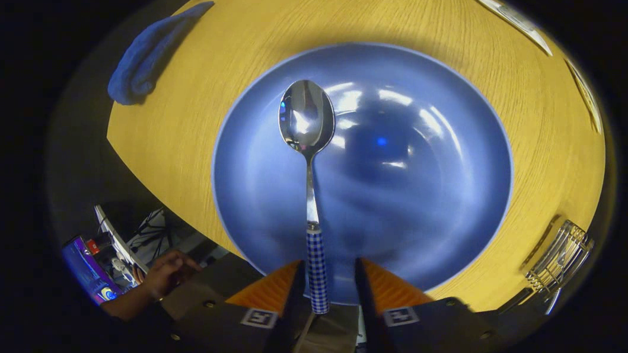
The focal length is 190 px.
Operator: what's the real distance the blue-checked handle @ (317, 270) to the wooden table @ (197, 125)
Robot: My estimate is 23.2 centimeters.
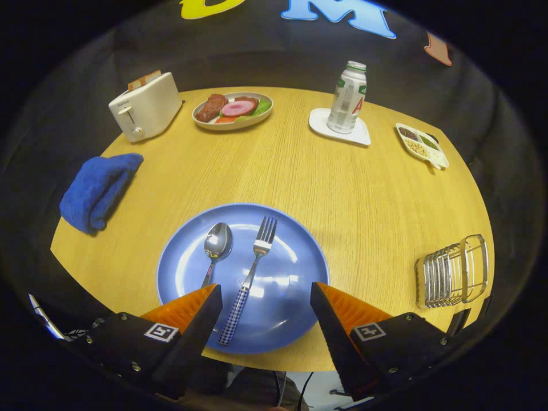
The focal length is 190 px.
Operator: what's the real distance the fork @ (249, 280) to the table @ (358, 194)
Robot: My estimate is 22.1 centimeters.
